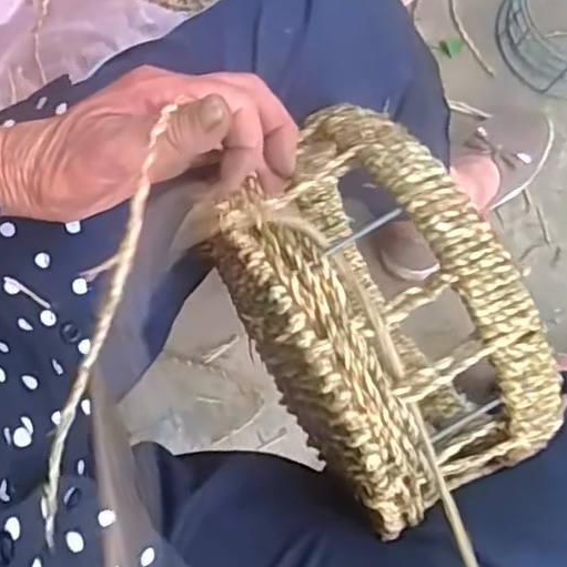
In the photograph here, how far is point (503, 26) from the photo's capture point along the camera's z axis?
0.870 m

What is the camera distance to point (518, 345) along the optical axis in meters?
0.317

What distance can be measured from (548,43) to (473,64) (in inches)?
3.48

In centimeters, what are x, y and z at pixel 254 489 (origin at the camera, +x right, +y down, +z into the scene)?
(-1.8, 12.0, 41.8)

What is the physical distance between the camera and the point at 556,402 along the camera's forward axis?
345 millimetres

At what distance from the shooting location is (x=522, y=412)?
334mm

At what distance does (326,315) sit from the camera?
30.6cm

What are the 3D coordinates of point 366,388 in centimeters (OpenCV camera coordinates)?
(3.5, 4.5, 30.9)

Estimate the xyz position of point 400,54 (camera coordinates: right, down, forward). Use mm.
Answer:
(69, -137, 414)

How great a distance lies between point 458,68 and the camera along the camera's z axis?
86.7cm

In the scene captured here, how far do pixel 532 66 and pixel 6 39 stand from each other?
64.0 centimetres

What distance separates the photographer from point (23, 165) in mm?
300

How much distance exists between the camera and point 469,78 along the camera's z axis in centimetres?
86.2

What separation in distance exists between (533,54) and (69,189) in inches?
28.58

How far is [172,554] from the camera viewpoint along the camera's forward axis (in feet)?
1.203

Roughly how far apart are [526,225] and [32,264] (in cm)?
64.0
